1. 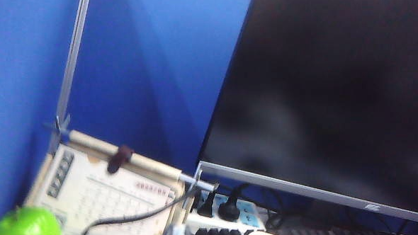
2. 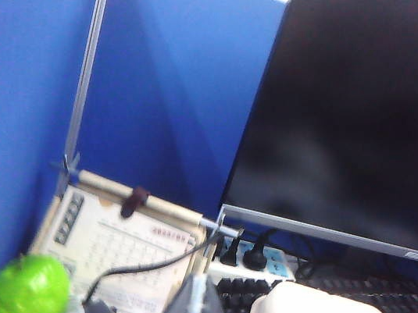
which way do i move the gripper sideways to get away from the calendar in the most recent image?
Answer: right
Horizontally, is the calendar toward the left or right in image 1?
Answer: left
